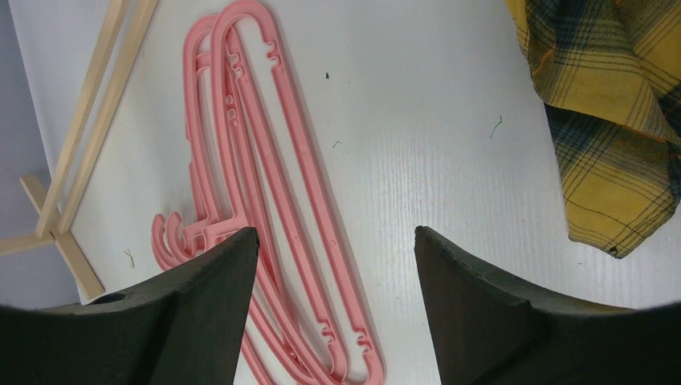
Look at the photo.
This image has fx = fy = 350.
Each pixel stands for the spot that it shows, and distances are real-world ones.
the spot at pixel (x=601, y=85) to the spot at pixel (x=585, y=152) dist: 1.6in
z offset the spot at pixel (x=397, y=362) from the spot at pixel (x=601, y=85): 4.9in
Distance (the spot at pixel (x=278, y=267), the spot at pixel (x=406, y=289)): 5.6in
